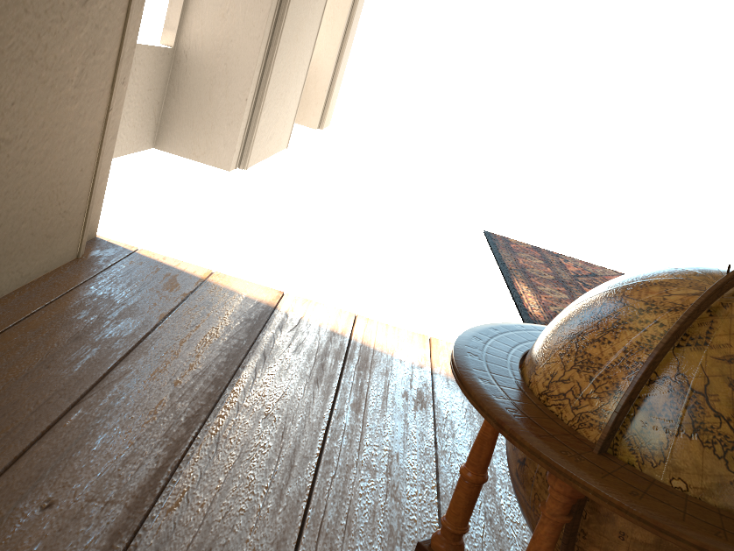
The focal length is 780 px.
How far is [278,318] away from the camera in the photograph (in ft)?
15.6

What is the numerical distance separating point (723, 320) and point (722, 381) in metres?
0.15

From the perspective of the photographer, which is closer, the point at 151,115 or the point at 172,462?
the point at 172,462

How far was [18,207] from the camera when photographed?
3.76 meters

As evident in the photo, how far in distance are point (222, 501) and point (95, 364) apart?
3.52 ft

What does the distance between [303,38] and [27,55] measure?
7.68 meters

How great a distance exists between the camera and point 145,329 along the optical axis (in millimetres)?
4001

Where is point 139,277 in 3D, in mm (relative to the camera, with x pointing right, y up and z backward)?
(-1376, -11, -4722)

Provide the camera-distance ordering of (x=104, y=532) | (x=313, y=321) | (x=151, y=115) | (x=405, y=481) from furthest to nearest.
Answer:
(x=151, y=115), (x=313, y=321), (x=405, y=481), (x=104, y=532)

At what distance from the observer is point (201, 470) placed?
115 inches

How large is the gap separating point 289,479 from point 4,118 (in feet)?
6.47

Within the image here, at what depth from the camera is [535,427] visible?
163 cm

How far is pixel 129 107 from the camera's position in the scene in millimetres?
7768

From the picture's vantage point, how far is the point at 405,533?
2914mm

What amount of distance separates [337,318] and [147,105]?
439 cm

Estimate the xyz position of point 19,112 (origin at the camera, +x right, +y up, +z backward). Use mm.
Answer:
(-1549, 726, -3497)

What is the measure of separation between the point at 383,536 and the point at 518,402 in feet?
4.40

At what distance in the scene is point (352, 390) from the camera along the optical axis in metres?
4.05

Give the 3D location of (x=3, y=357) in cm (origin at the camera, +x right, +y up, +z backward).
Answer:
(-153, -35, -329)

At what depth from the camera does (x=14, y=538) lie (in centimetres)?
229

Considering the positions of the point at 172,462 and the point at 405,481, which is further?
the point at 405,481

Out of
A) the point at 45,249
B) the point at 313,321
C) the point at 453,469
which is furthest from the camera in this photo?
the point at 313,321

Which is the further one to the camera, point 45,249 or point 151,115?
point 151,115
